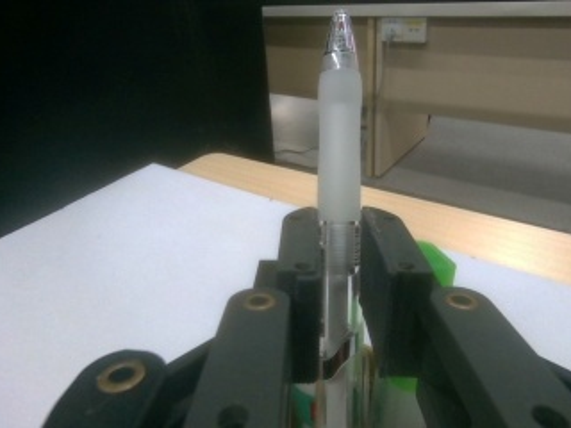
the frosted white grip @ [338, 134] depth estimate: 9 cm
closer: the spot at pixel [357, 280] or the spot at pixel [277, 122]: the spot at pixel [357, 280]
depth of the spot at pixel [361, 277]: 9 cm
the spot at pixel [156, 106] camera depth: 104 cm
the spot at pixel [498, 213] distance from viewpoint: 153 cm
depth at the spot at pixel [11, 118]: 81 cm
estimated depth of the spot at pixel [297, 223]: 9 cm
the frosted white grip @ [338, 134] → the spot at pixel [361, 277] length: 3 cm
